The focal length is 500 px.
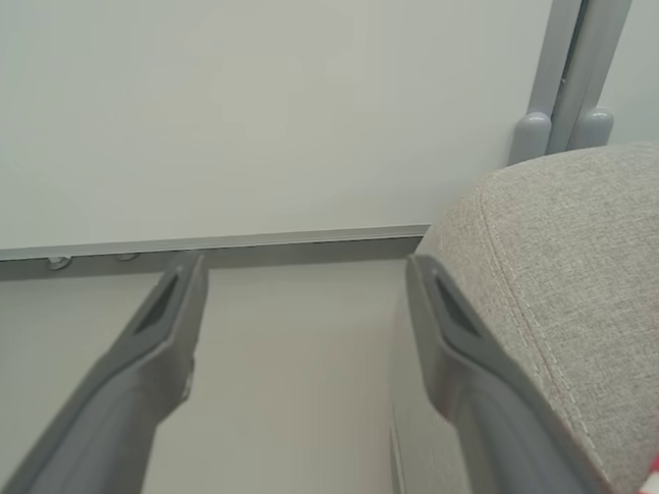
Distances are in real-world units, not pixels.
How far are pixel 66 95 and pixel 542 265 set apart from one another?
516mm

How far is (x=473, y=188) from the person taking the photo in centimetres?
35.2

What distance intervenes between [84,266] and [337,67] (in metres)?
0.503

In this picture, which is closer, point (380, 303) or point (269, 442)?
point (269, 442)

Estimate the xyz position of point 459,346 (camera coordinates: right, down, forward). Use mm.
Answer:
(22, 17, 86)

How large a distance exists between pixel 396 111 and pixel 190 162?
0.254 meters

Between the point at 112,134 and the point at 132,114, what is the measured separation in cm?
4.0

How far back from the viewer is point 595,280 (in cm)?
24.5

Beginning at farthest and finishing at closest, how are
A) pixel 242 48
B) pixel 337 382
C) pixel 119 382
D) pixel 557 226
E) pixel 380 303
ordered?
1. pixel 380 303
2. pixel 337 382
3. pixel 242 48
4. pixel 557 226
5. pixel 119 382

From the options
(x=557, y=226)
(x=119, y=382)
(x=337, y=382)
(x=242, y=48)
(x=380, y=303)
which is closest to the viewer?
(x=119, y=382)

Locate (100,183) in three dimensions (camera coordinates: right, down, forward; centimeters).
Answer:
(-29.2, -8.0, 61.1)

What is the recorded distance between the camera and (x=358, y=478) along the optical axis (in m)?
0.518

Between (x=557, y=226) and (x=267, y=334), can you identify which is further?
(x=267, y=334)

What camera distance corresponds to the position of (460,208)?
13.46 inches

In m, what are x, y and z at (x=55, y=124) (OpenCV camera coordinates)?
(-0.321, -0.143, 0.552)

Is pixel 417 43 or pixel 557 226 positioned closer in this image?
pixel 557 226

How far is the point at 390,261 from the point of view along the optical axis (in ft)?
2.464

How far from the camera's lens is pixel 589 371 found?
0.218 meters

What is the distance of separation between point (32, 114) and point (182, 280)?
567mm

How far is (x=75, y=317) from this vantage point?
2.222 feet

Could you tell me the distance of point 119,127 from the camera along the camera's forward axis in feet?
1.841

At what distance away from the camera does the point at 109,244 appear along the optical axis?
0.678m

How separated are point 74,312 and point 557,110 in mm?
684
